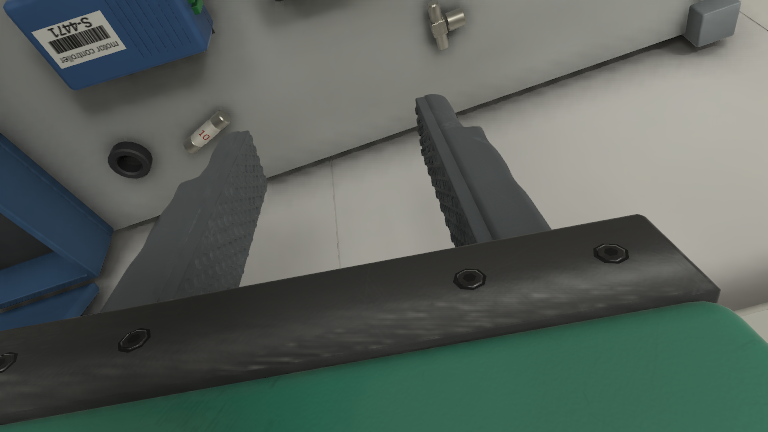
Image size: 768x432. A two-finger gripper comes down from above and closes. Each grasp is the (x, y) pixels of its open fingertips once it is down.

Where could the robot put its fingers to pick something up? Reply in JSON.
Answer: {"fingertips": [[98, 145], [163, 167]]}

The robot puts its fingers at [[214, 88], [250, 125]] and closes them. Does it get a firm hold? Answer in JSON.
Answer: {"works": false, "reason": "slips"}

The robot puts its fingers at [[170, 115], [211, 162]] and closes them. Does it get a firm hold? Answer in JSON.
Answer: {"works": true}

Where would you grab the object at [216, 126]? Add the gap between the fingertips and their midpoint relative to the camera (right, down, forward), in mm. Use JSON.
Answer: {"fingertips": [[190, 116], [223, 140]], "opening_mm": 36, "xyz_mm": [-162, -80, 440]}

